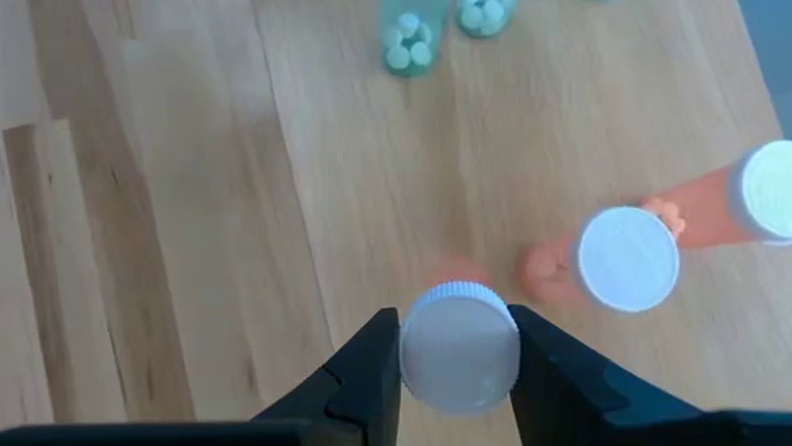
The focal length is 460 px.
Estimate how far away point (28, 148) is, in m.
0.310
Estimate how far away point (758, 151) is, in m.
0.117
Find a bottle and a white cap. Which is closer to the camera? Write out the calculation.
Bottle: pixel (400, 30), depth ≈ 17.0 cm
White cap: pixel (460, 339), depth ≈ 9.1 cm
Comparison: 9.1 < 17.0
Answer: white cap
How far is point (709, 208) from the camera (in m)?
0.131
